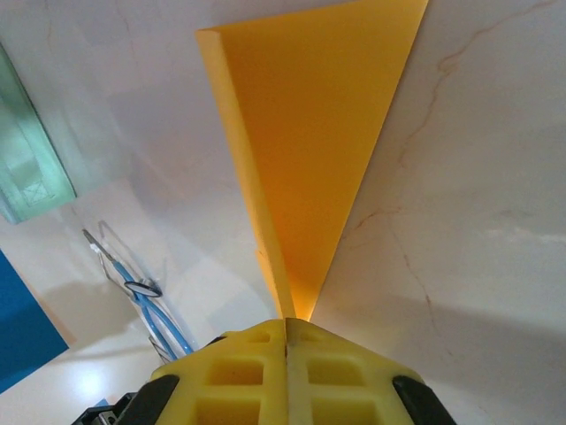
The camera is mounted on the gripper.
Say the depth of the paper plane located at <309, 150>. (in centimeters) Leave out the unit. 9.9
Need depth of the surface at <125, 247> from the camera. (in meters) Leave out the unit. 0.459
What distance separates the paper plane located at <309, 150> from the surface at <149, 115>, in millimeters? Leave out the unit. 147
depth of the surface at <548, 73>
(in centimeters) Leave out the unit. 6.8
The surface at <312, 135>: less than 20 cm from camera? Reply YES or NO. YES.
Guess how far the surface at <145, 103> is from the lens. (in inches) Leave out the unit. 8.1
